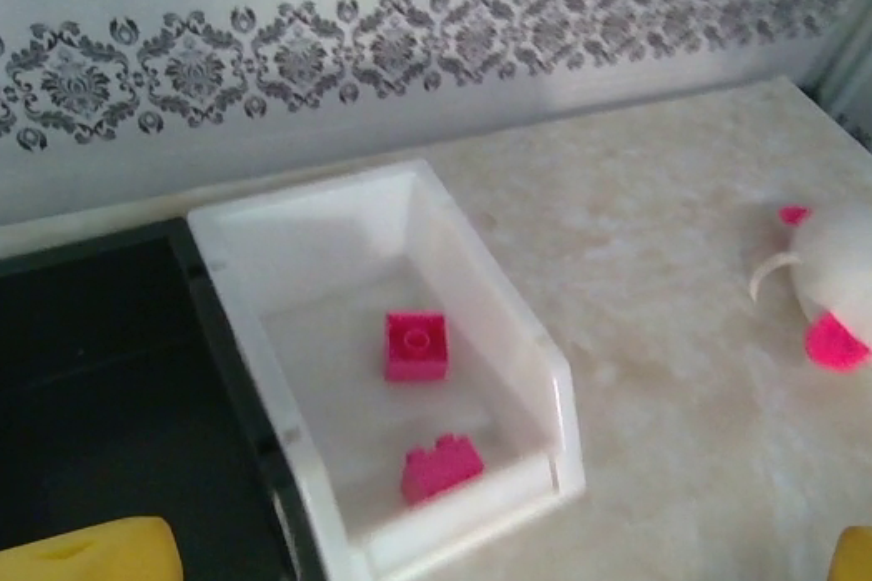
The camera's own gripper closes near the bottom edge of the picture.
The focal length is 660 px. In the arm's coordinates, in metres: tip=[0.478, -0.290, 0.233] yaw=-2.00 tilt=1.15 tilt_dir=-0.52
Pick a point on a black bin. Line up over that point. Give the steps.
Black bin: at (94, 365)
Spot straight below the gripper: below the picture
Error right in the picture: about -0.165 m
Error up in the picture: about 0.152 m
Picture right, in the arm's axes = (cos(yaw), sin(yaw)) = (cos(-2.00), sin(-2.00)) = (-0.416, -0.909)
Picture up, in the arm's axes = (-sin(yaw), cos(yaw)) = (0.909, -0.416)
Move = error right * picture right + error up * picture up = -0.165 * (-0.416, -0.909) + 0.152 * (0.909, -0.416) = (0.207, 0.087) m
Goal = tip + move = (0.478, -0.290) + (0.207, 0.087) = (0.685, -0.203) m
Length of the move = sqrt(0.207^2 + 0.087^2) = 0.225 m
Lined up to begin with (within 0.02 m)? 0.225 >= 0.02, so no
